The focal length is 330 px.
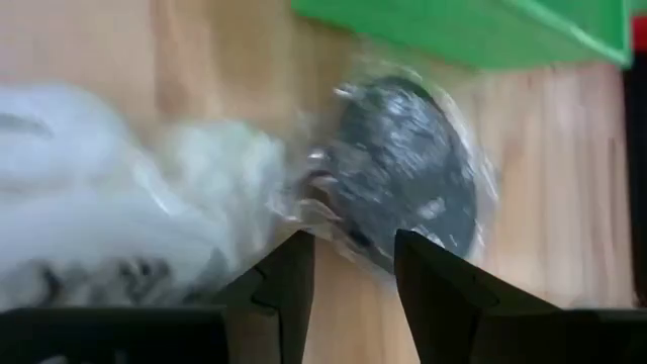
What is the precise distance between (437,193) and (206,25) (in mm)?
107

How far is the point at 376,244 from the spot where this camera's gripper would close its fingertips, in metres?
0.015

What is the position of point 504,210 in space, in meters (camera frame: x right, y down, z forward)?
(0.106, 0.016, 0.192)

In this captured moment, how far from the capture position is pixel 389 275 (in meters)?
0.131

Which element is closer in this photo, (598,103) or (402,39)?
(402,39)

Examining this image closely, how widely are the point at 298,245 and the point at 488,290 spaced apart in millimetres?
47

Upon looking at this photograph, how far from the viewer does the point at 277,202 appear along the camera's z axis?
10.6 centimetres

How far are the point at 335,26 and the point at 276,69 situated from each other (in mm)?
33

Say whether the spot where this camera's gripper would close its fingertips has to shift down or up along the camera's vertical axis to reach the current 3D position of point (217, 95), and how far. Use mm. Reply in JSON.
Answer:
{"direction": "up", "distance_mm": 46}

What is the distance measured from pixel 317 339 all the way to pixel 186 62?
10.4 centimetres

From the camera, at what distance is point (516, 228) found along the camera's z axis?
0.198m

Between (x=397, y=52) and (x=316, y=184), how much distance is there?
2.98 inches

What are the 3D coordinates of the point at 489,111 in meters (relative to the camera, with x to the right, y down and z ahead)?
(0.094, -0.041, 0.185)

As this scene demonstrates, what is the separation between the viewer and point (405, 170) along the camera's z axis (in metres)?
0.130

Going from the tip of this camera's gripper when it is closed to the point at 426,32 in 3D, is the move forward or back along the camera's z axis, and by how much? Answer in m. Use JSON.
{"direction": "forward", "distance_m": 0.020}

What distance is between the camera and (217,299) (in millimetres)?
62

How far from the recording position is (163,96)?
93 mm

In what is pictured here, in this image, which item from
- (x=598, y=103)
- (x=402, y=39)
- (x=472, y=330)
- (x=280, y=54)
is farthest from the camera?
(x=598, y=103)

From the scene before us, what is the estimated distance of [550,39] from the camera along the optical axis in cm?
12.6

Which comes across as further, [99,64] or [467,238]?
[467,238]

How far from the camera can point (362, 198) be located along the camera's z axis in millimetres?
119

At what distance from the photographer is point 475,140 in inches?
6.94

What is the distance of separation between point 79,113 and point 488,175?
0.184 meters

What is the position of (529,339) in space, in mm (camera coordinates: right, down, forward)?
(29, 22, 46)

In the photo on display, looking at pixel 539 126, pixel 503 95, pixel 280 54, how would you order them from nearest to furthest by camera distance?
1. pixel 280 54
2. pixel 503 95
3. pixel 539 126

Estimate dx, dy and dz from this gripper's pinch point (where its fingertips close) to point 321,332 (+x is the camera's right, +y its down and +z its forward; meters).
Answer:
(-0.012, 0.036, 0.012)

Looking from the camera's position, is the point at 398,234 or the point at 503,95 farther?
the point at 503,95
